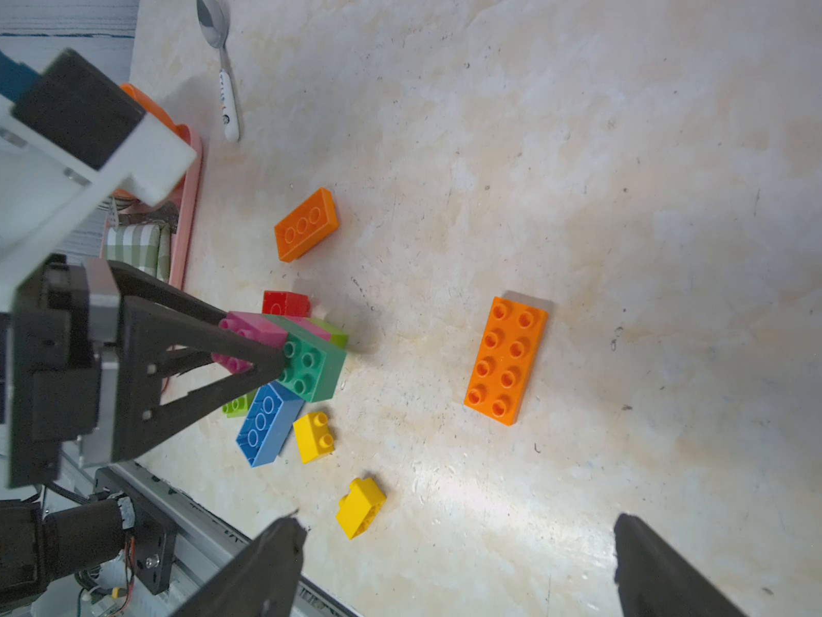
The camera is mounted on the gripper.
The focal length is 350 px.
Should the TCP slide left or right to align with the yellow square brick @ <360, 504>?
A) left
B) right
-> A
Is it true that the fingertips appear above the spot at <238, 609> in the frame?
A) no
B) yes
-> B
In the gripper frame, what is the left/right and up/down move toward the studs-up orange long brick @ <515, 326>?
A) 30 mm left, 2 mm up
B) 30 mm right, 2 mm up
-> B
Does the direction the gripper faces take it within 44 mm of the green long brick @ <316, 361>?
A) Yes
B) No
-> B
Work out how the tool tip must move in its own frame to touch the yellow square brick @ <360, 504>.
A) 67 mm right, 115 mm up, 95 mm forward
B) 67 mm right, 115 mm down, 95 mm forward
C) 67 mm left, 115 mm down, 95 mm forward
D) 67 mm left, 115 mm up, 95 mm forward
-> C
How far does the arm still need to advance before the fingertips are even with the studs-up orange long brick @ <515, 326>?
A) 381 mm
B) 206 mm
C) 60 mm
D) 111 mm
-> D
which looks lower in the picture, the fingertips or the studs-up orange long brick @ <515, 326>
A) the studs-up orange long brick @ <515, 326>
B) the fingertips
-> B
